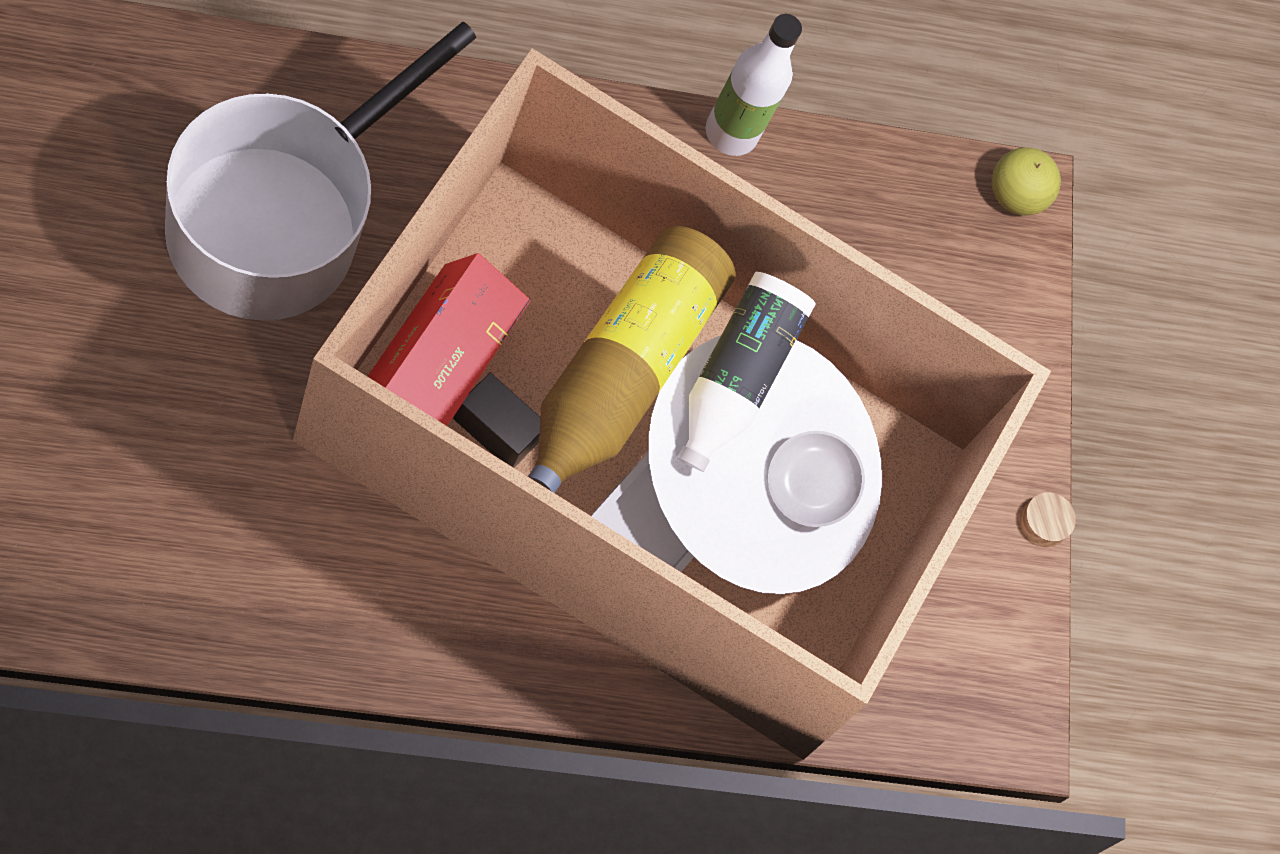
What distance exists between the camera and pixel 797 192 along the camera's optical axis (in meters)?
2.84

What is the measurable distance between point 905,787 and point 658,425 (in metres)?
0.99

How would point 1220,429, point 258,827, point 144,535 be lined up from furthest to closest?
1. point 1220,429
2. point 258,827
3. point 144,535

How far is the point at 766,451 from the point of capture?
2.63 metres

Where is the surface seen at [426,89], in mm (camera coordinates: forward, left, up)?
(2794, 227, 358)

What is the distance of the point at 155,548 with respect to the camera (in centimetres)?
255.6

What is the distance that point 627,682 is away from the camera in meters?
2.61

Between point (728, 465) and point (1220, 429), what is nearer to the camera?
point (728, 465)

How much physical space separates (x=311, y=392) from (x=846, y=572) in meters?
0.59

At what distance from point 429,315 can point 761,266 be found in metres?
0.34

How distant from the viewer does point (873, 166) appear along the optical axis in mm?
2875

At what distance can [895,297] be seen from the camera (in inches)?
102.01

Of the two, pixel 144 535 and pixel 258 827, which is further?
pixel 258 827

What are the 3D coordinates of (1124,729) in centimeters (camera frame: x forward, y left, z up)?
(347.4, -64.0, -39.9)

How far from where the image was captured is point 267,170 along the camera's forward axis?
8.917ft

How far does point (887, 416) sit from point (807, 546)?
215mm

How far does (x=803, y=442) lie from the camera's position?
8.635 feet
